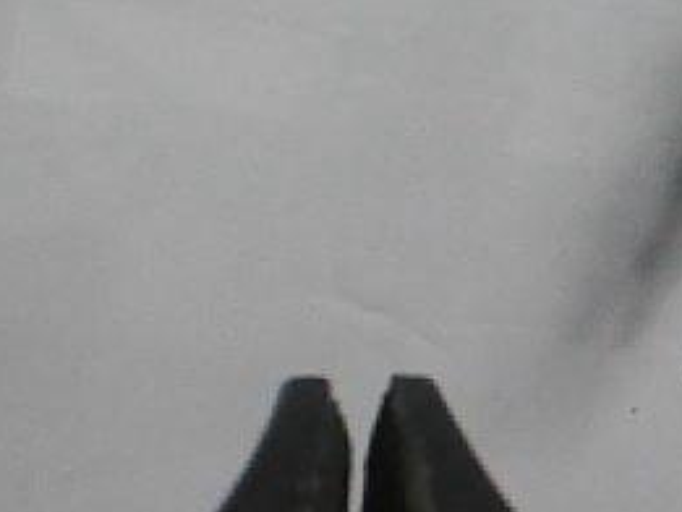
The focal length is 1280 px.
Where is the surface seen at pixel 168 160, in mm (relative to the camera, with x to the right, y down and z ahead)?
(-34, -19, 251)

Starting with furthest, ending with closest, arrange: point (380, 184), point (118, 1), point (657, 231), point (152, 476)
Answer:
point (152, 476) → point (657, 231) → point (380, 184) → point (118, 1)

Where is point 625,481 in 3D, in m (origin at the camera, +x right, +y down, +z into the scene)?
(0.073, 0.057, 0.339)

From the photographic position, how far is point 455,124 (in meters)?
0.255

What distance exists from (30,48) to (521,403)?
148mm

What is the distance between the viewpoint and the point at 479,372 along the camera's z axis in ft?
0.997

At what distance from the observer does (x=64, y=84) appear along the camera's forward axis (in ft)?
0.777

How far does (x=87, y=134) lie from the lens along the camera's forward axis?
0.244 m

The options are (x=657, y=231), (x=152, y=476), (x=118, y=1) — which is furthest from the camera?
(x=152, y=476)

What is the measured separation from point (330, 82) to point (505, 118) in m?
0.037

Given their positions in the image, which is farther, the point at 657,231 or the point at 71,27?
the point at 657,231

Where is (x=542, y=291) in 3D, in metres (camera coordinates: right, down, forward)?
(0.045, 0.008, 0.290)

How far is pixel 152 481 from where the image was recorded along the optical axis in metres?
0.312

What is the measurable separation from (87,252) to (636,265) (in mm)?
120

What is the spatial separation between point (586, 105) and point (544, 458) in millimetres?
107

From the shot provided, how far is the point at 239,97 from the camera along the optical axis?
0.800 ft

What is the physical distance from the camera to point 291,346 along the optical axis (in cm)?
28.9

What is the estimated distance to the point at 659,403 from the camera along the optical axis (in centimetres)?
32.0

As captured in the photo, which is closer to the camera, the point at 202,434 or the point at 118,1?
the point at 118,1

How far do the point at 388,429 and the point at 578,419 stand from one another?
0.742 ft

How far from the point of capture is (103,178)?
25.2 centimetres

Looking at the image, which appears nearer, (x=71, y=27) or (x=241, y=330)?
(x=71, y=27)

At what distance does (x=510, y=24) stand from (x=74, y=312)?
4.27 inches
